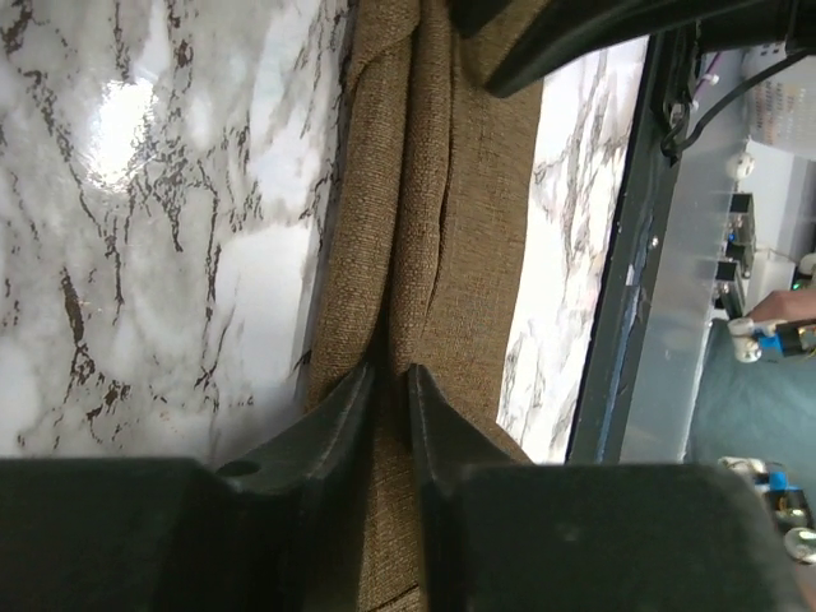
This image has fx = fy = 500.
> What's the distance from my viewpoint to the cloth at [421, 290] (cm)? No need to be exact. Answer in JSON.
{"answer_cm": 15}
> distance left right from fingers to the cloth at [421, 290] (cm)? No need to be exact. Answer in JSON. Positive means right.
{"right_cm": 1}
